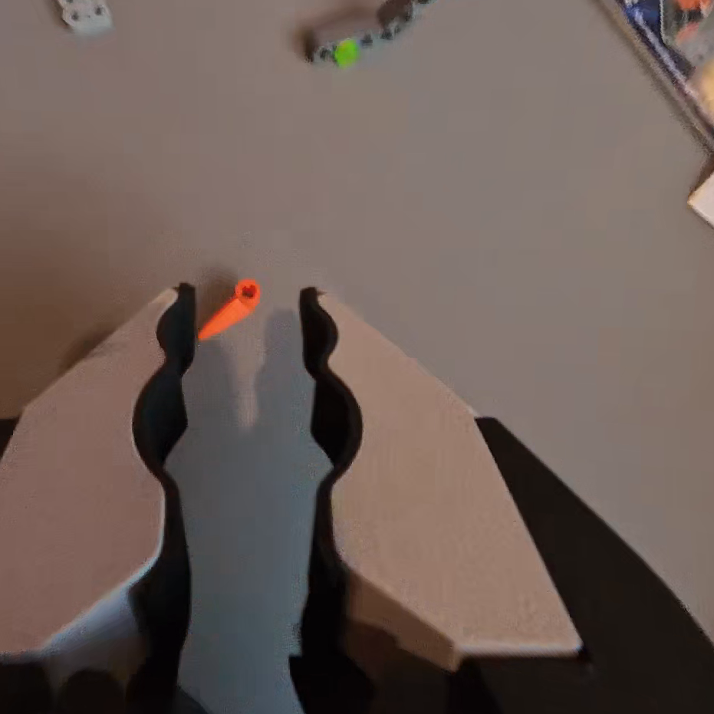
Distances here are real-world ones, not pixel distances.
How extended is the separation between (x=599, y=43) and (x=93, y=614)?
0.843 feet

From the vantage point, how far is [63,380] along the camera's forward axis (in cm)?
9.6

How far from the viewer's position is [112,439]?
3.39 inches

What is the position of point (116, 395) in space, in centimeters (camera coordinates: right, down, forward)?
(-3.9, 0.6, 9.5)

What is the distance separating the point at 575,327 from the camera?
0.209m

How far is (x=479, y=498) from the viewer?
0.277ft

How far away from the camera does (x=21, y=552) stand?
2.69 inches

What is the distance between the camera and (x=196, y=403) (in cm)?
17.5

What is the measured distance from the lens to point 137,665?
0.236 ft

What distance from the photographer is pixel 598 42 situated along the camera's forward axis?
0.243 m

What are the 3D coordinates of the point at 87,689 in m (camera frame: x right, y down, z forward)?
(-0.026, 0.032, 0.056)

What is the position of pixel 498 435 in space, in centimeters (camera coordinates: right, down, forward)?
(2.0, 1.2, 9.7)

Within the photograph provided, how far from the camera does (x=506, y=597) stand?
0.238 feet
